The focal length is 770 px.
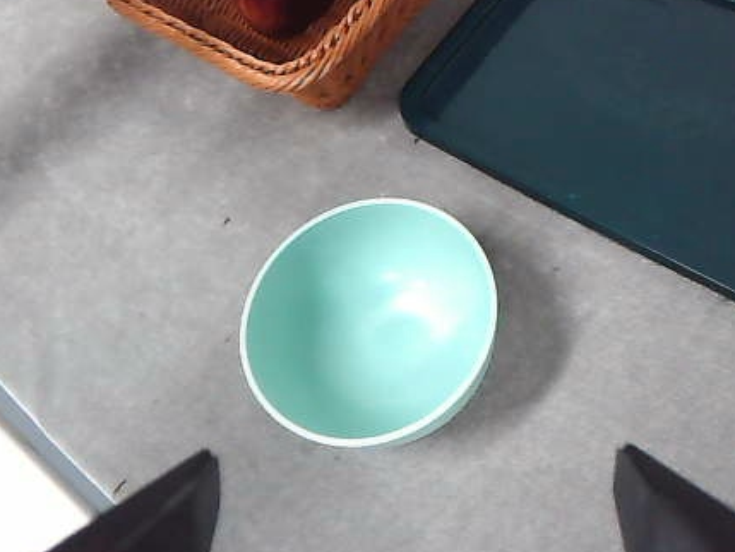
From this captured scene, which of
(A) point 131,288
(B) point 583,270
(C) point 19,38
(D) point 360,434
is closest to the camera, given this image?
(D) point 360,434

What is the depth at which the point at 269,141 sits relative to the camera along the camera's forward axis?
0.483m

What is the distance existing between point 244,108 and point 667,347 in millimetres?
300

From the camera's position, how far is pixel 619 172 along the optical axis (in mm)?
394

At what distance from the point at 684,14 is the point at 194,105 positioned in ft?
1.002

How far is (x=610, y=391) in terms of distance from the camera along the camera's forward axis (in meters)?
0.349

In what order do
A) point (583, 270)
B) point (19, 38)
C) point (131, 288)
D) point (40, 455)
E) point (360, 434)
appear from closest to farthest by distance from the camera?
point (360, 434)
point (583, 270)
point (40, 455)
point (131, 288)
point (19, 38)

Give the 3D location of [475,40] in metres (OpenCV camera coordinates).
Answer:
(0.065, -0.142, 0.464)

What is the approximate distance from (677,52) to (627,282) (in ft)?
0.458

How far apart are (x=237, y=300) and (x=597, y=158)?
21.1 cm

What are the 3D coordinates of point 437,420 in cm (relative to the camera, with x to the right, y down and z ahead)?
(2.9, 6.0, 31.5)

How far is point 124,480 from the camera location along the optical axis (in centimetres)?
40.8

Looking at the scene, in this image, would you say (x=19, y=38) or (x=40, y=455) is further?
(x=19, y=38)

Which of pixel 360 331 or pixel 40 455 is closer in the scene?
pixel 360 331

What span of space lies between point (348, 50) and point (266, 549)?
0.846 feet

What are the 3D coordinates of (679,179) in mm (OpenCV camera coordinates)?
(157, -49, 381)

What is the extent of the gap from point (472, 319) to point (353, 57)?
6.86 inches

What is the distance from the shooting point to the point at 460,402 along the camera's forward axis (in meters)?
0.317

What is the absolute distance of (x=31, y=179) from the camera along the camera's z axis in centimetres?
53.0

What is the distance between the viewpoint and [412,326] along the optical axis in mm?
393

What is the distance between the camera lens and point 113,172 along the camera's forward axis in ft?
1.676

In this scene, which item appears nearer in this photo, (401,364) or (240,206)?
(401,364)

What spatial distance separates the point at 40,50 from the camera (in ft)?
1.937
